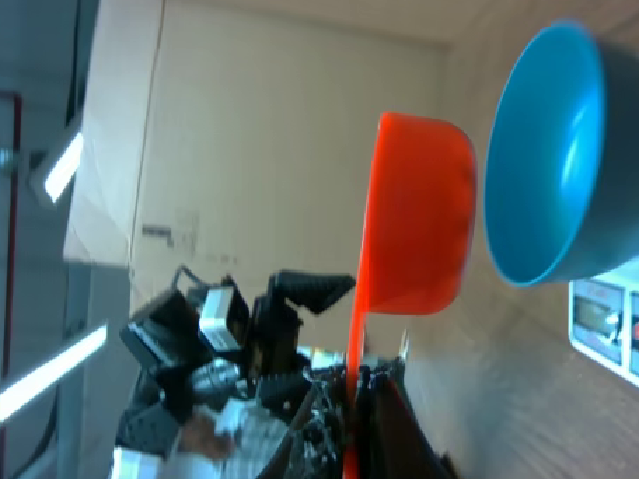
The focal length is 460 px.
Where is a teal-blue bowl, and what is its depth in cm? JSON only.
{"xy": [575, 172], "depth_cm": 35.2}
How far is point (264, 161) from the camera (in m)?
1.056
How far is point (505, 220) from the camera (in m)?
0.361
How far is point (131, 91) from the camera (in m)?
1.002
